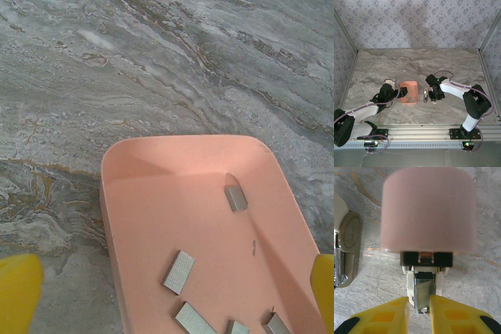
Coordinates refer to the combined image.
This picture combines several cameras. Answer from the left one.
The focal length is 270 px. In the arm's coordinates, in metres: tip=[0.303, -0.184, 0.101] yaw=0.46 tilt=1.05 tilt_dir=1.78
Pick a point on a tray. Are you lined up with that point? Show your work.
Tray: at (155, 174)
Where the gripper would land if lowered vertically: (119, 295)
Error right in the picture ≈ 0.017 m
Error up in the picture ≈ 0.083 m
Picture right, in the arm's axes = (cos(yaw), sin(yaw)) = (cos(0.46), sin(0.46)) = (0.896, 0.444)
Picture up, in the arm's axes = (-sin(yaw), cos(yaw)) = (-0.444, 0.896)
Move = error right × picture right + error up × picture up = 0.017 × (0.896, 0.444) + 0.083 × (-0.444, 0.896) = (-0.022, 0.082) m
Goal = tip + move = (0.303, -0.184) + (-0.022, 0.082) = (0.281, -0.102) m
Length of the move = √((-0.022)² + 0.082²) = 0.085 m
Lined up (within 0.02 m)? 0.085 ≥ 0.02, so no
